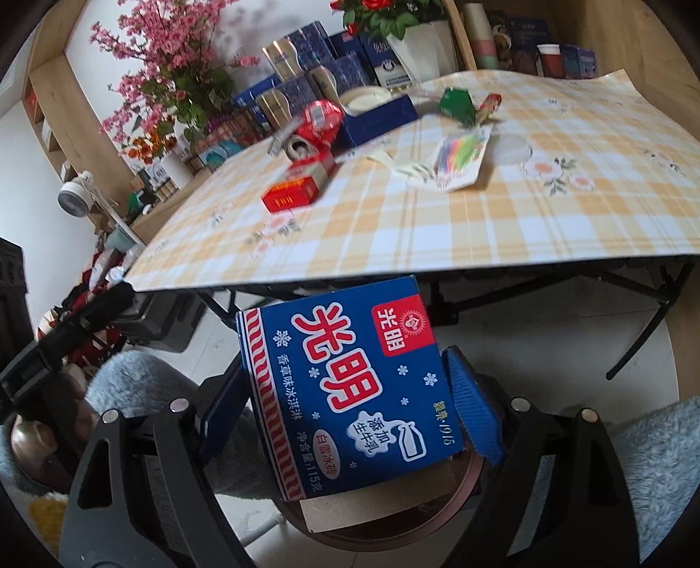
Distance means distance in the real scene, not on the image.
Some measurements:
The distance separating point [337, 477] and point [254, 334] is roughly 0.065 meters.
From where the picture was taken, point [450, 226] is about 0.174 meters away.
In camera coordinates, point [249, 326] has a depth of 0.102 meters.
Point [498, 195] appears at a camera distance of 0.175 meters.
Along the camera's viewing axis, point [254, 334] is 0.101 meters out.
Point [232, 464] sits 0.273 meters from the camera.
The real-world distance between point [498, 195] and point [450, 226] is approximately 0.052 meters.
